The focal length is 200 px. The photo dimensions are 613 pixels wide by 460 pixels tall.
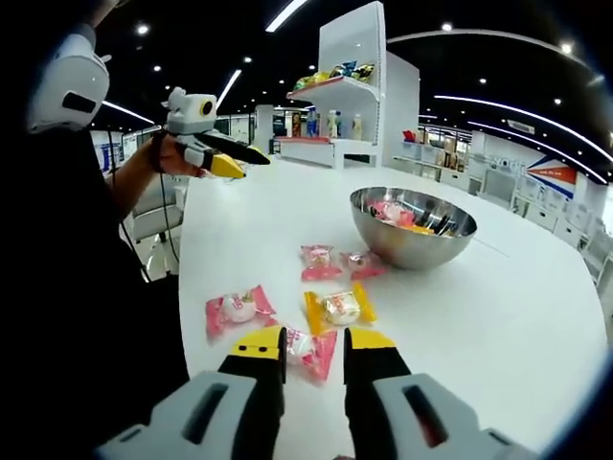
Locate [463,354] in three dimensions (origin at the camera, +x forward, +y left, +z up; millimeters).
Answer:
(140, -155, -129)

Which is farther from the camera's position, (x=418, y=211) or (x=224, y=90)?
(x=224, y=90)

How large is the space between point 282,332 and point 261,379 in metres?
0.039

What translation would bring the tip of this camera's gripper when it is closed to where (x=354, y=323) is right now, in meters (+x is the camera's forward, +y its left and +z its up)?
(0.068, -0.030, -0.042)

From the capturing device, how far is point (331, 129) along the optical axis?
41.94 inches

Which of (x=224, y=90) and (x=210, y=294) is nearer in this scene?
(x=210, y=294)

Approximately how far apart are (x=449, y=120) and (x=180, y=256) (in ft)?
24.110

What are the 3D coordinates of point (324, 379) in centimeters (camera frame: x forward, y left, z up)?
(13.1, -0.7, -11.9)

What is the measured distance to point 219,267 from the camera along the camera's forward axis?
0.271 m

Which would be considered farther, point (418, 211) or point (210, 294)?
point (418, 211)

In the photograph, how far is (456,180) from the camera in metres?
1.885

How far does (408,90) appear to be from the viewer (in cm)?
253.4

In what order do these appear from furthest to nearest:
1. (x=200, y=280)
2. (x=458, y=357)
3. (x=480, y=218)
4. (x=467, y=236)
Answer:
(x=480, y=218) → (x=200, y=280) → (x=467, y=236) → (x=458, y=357)

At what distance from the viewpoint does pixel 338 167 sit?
1.055m

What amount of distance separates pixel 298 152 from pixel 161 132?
3.801ft

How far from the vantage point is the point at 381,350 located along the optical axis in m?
0.076

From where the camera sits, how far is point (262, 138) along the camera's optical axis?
660.0 cm

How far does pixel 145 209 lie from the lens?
4.425 ft

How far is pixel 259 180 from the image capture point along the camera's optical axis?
789 mm

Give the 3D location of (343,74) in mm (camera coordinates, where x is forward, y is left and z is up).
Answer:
(891, -160, 891)

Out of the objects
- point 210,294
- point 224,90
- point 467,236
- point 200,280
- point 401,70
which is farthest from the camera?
point 224,90

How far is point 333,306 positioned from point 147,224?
5.671ft

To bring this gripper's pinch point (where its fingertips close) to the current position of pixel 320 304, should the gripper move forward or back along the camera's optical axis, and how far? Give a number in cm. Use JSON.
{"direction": "forward", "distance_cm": 7.4}

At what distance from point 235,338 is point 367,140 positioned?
4.244 feet

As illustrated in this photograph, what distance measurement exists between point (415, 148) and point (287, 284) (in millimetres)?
2819

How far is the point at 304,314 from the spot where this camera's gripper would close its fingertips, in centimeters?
9.0

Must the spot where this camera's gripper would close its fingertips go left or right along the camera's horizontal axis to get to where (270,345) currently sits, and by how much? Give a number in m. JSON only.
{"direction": "left", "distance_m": 0.033}
